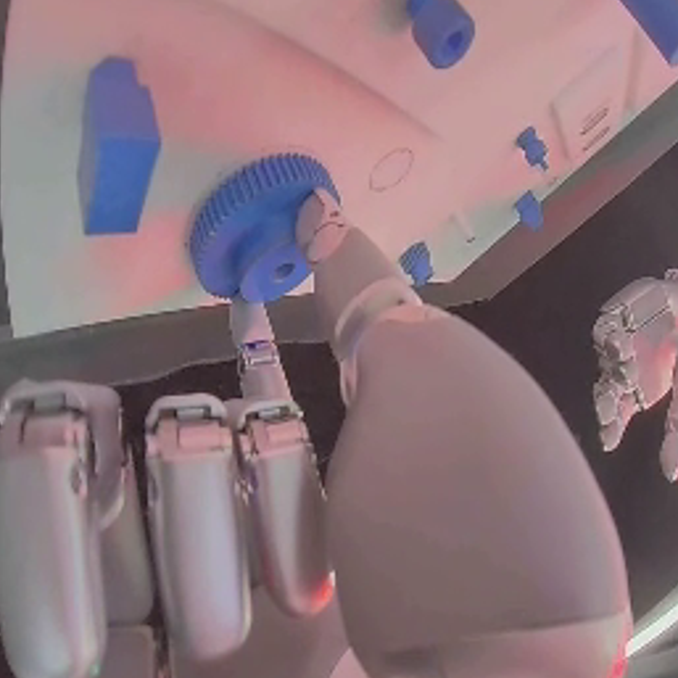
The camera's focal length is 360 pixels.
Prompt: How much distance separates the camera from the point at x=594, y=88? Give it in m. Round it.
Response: 0.16

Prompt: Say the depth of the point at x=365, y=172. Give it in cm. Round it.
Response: 15

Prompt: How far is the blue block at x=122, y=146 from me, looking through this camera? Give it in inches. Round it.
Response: 2

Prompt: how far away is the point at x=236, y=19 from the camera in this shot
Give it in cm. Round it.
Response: 7

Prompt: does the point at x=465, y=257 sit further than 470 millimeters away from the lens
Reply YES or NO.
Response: NO

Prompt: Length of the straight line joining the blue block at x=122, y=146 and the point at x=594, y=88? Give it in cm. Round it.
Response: 23

